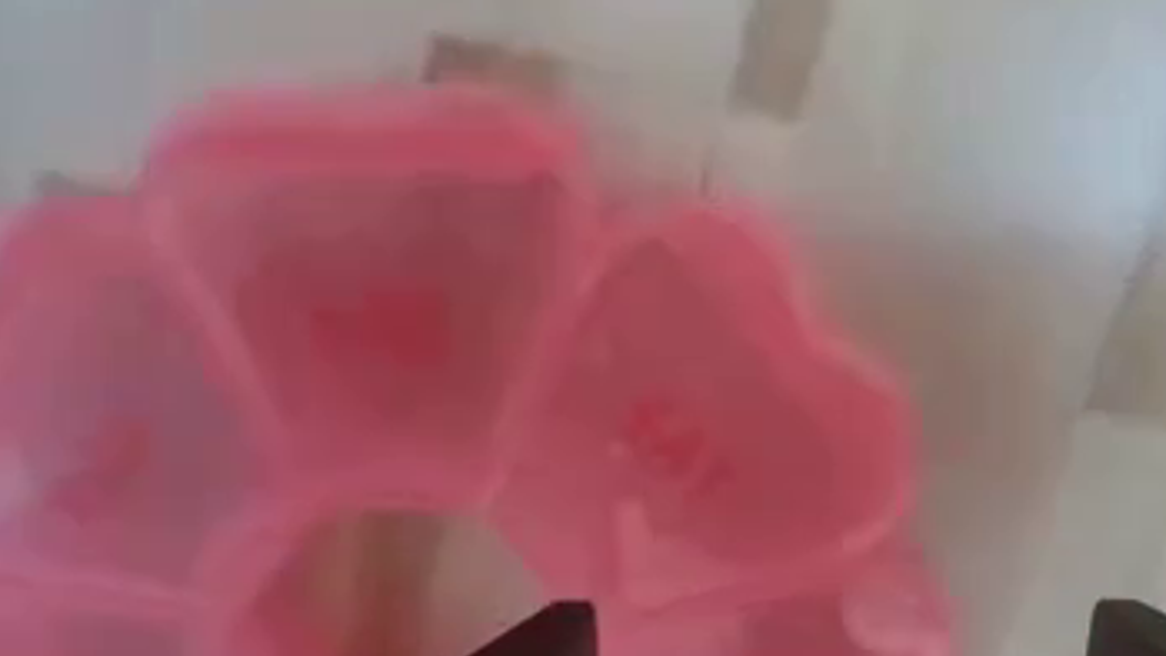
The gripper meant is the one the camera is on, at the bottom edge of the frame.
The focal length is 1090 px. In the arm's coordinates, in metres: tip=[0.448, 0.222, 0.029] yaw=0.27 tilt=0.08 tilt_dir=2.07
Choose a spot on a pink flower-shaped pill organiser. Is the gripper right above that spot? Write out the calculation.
Pink flower-shaped pill organiser: at (391, 531)
Spot straight below the gripper: (831, 572)
Error right in the picture ≈ -0.055 m
Error up in the picture ≈ 0.001 m
Picture right, in the arm's axes = (cos(yaw), sin(yaw)) = (cos(0.27), sin(0.27)) = (0.964, 0.267)
Picture up, in the arm's axes = (-sin(yaw), cos(yaw)) = (-0.267, 0.964)
Move = error right · picture right + error up · picture up = -0.055 · (0.964, 0.267) + 0.001 · (-0.267, 0.964) = (-0.053, -0.014) m
Target = tip + move = (0.448, 0.222) + (-0.053, -0.014) = (0.395, 0.208) m
Length of the move = √((-0.053)² + (-0.014)²) = 0.055 m
Lined up (within 0.02 m)? 0.055 ≥ 0.02, so no
